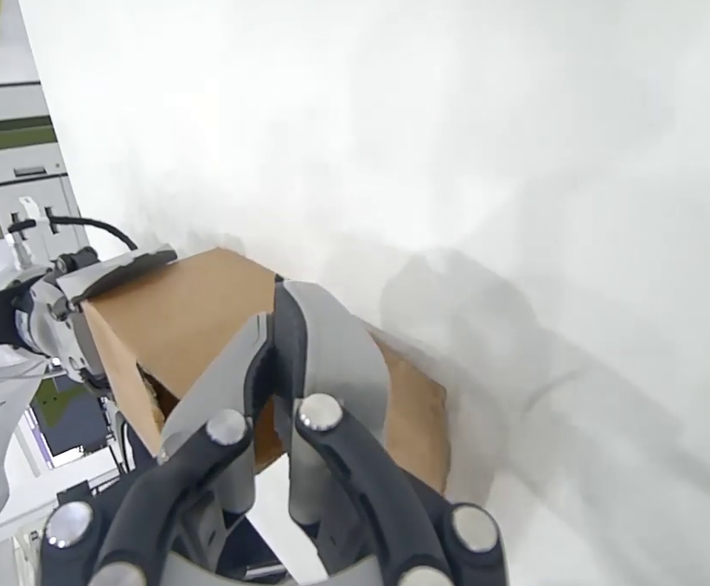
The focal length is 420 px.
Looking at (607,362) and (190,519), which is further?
(607,362)

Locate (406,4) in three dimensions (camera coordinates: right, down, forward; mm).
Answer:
(13, -74, 108)

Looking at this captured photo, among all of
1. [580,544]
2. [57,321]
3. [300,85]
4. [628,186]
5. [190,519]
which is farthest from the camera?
[57,321]

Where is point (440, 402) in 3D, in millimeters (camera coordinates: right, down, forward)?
(28, 37, 143)

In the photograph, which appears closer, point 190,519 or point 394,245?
point 190,519

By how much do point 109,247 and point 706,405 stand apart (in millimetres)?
525

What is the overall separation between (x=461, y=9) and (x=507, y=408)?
106mm

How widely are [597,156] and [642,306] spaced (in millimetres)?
33

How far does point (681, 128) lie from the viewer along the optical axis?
7.9 centimetres

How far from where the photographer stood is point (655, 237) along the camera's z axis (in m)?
0.087

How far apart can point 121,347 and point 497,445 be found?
0.140 meters

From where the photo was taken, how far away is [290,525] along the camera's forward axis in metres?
0.319

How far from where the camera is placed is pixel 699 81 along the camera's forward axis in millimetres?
75

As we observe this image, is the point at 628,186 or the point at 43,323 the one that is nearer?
the point at 628,186

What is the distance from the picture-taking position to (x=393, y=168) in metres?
0.130

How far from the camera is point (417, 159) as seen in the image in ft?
0.402

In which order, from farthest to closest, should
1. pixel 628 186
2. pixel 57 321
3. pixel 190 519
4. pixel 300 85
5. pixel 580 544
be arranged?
pixel 57 321 > pixel 300 85 > pixel 580 544 > pixel 628 186 > pixel 190 519

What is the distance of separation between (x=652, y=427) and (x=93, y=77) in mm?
419

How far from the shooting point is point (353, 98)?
5.19 inches

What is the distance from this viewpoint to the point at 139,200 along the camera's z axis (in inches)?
12.76

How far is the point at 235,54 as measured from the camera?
0.549 ft

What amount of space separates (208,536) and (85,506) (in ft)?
0.081

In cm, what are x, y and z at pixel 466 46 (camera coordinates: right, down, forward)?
(2.6, -5.8, 10.1)
